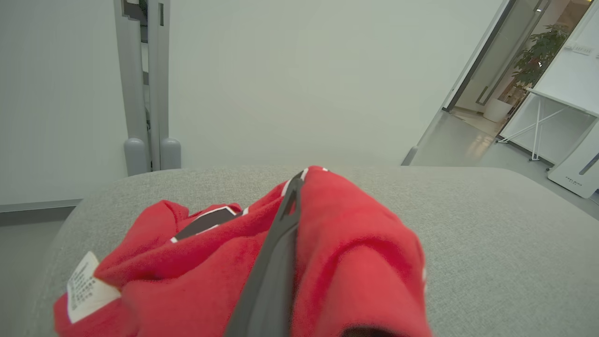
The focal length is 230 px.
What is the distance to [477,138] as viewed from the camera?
2.684m

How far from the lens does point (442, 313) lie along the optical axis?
193mm

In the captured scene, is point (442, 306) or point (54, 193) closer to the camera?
point (442, 306)

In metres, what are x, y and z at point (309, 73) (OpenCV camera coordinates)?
(0.025, -0.238, 0.571)

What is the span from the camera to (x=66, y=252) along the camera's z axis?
181 millimetres

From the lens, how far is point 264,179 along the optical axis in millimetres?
290

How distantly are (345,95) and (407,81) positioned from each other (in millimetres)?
241

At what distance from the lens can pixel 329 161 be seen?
2.617 ft

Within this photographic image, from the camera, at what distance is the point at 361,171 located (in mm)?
376

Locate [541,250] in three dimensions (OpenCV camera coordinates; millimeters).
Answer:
(351, 118, 317)

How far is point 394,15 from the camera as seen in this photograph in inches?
22.37

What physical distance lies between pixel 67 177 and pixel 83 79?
22.4 cm

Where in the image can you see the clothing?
(355, 243)

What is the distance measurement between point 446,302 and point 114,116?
1.965ft

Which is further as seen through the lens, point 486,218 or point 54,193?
point 54,193

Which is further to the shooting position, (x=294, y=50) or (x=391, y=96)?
(x=391, y=96)

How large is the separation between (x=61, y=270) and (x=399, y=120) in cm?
90.0

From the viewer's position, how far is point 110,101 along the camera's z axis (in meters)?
0.427
